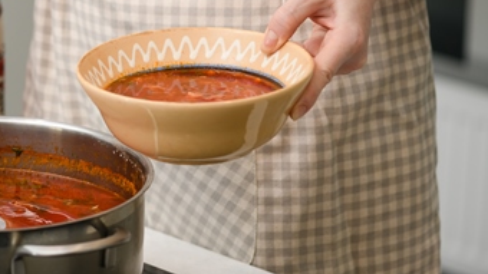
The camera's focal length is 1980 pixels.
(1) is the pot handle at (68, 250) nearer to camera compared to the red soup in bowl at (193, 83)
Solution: yes
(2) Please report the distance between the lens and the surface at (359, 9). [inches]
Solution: approximately 59.4 in
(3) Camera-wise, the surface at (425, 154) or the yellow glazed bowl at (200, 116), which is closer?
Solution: the yellow glazed bowl at (200, 116)
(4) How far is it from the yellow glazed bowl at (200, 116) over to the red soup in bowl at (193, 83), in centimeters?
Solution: approximately 9.9 cm
